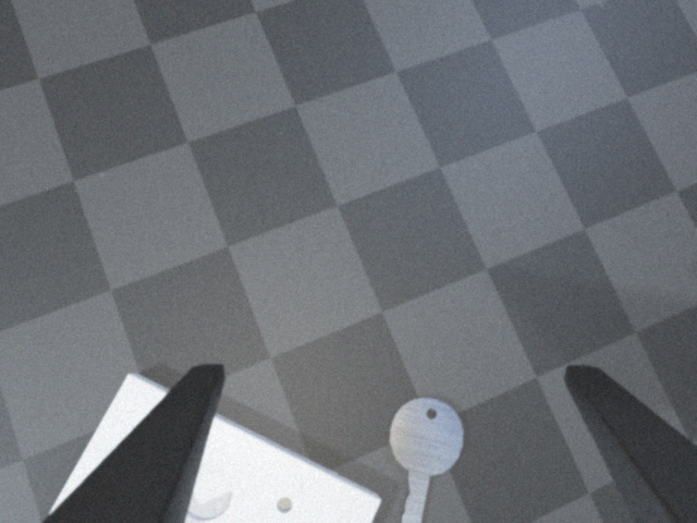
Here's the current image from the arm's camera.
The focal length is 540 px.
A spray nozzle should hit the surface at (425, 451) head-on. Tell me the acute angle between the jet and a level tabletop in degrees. About 90 deg.
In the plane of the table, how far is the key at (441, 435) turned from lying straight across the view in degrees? About 83 deg.
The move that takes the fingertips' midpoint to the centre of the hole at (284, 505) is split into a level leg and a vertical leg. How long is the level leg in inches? About 2 inches.
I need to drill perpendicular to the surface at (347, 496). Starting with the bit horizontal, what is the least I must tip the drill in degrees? About 90 deg.
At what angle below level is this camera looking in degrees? About 78 deg.
